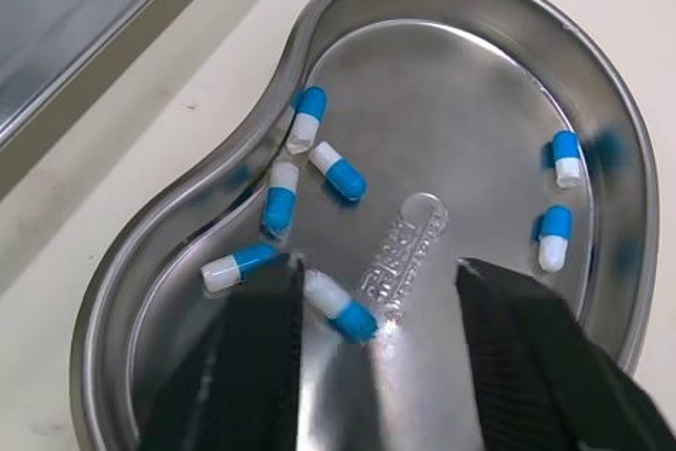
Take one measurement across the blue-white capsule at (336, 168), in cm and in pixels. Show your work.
Real size ≈ 1.8 cm
Endpoints: (316, 146), (360, 195)
Apparent size = √((360 - 316)² + (195 - 146)²) = 66 px
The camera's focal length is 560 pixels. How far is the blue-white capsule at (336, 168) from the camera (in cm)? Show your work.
Distance = focal length · real size / apparent size = 560 · 1.8 / 66 = 15.3 cm
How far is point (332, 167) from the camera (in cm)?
15.7
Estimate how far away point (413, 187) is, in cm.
16.9
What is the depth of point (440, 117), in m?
0.181
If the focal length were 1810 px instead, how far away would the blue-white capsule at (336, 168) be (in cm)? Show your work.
Distance = focal length · real size / apparent size = 1810 · 1.8 / 66 = 49.4 cm
